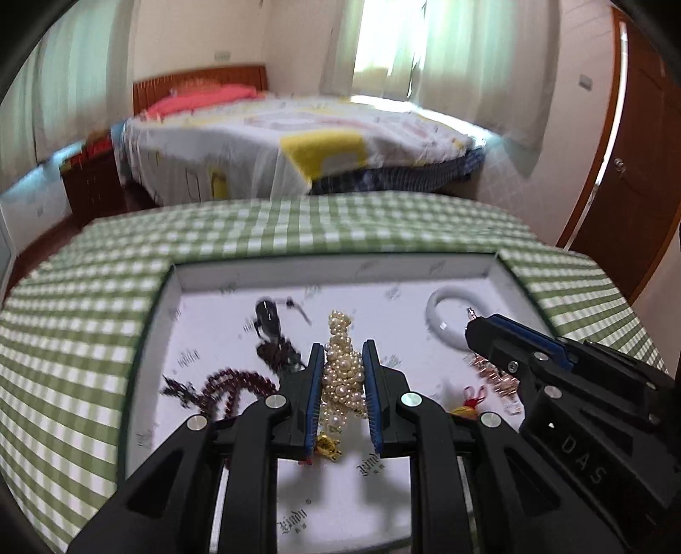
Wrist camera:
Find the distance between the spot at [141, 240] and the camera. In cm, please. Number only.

26.5

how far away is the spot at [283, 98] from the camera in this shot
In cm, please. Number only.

144.2

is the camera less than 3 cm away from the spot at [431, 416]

No.

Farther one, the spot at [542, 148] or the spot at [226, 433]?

spot at [542, 148]

